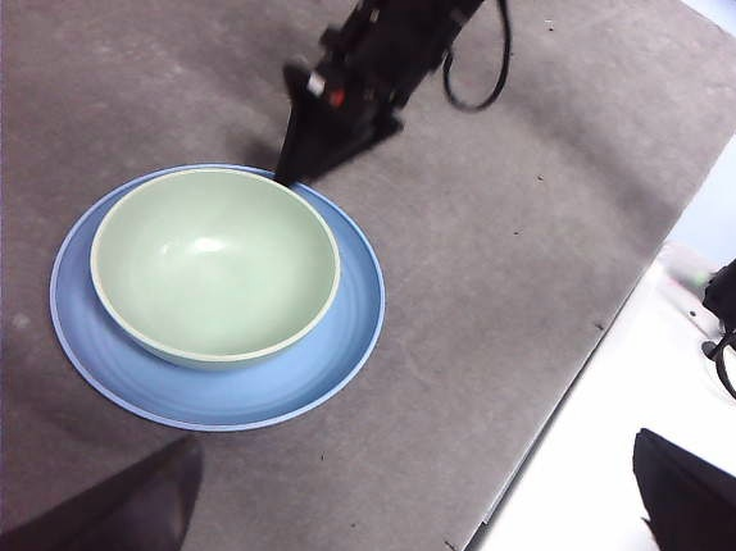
1. Exercise: find the lateral displacement from the fingertips to the bowl at 214,263.
a. 0.142 metres to the right
b. 0.142 metres to the left
b
2. Along the approach axis, how far is the bowl at 214,263 ahead of the jaws?
a. 0.281 metres
b. 0.171 metres
a
